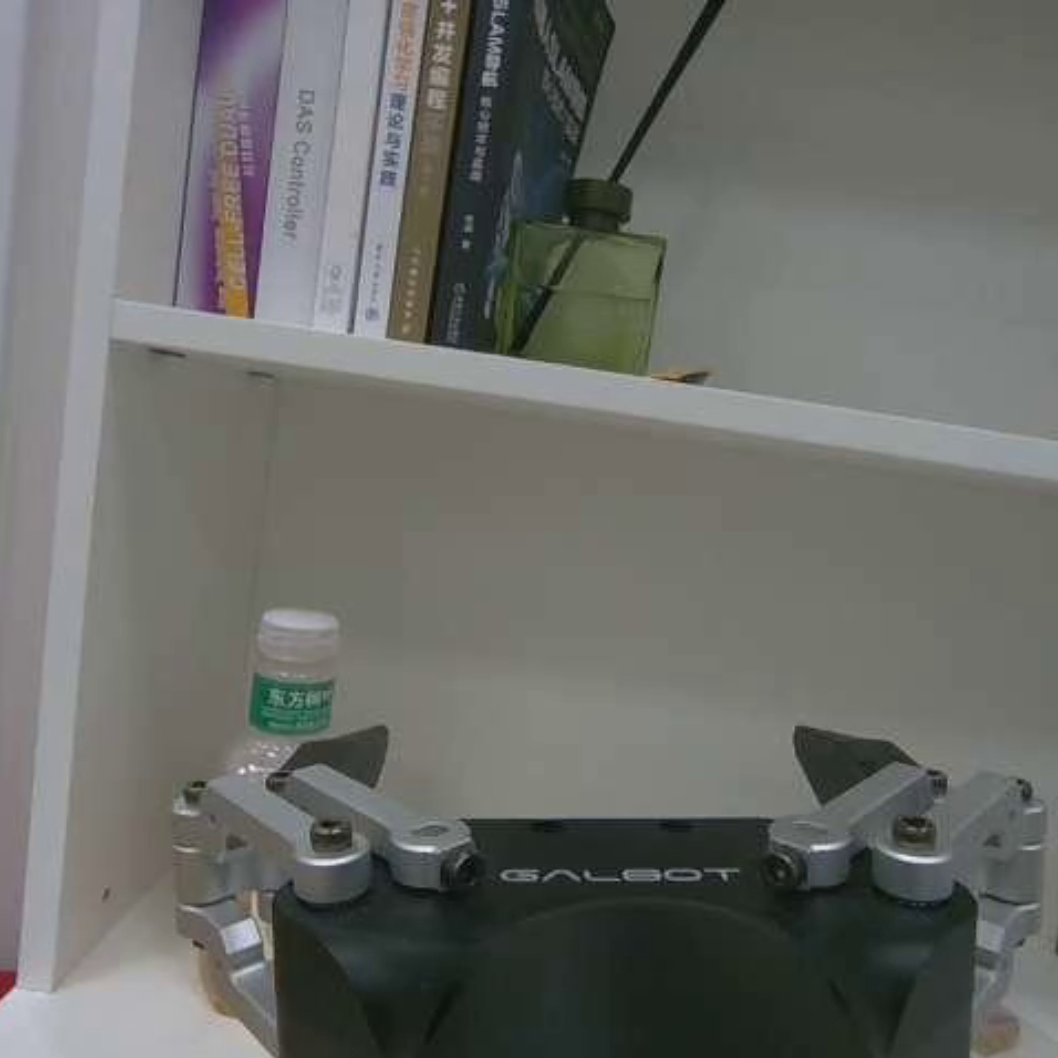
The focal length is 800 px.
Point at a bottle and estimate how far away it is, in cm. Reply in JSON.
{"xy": [295, 642], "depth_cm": 37.8}
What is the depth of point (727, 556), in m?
0.561
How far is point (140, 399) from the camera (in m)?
0.383
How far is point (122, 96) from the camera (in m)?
0.337
